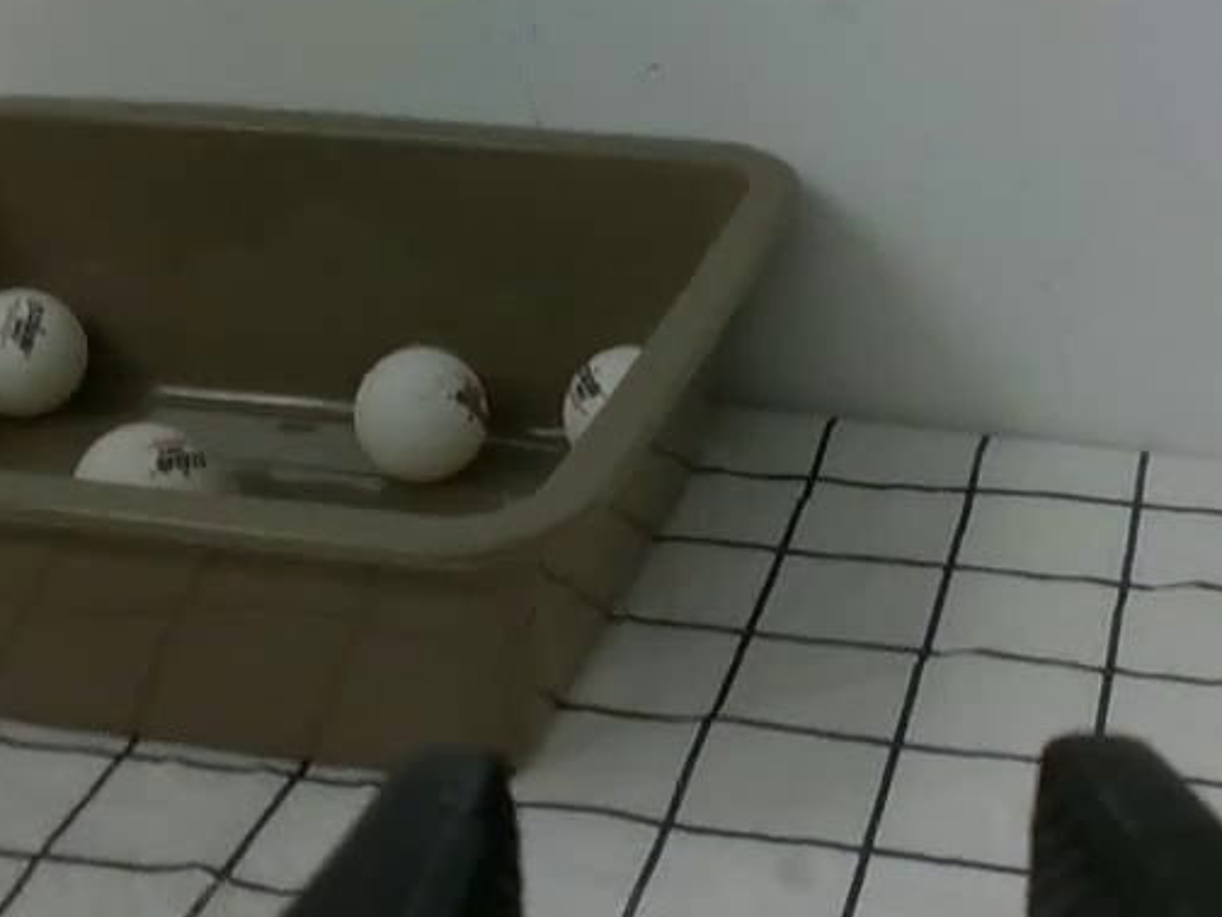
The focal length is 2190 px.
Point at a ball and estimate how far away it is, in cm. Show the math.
Location: (420, 413)
Endpoints: (420, 345), (420, 481)
Span in pixels = 481 − 345 = 136 px
Actual span ≈ 4.0 cm
Distance from the camera = focal length × actual span / span in pixels = 2190 × 4.0 / 136 = 64.4 cm
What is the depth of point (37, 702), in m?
0.559
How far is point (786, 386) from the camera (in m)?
0.684
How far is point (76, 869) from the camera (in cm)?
51.5
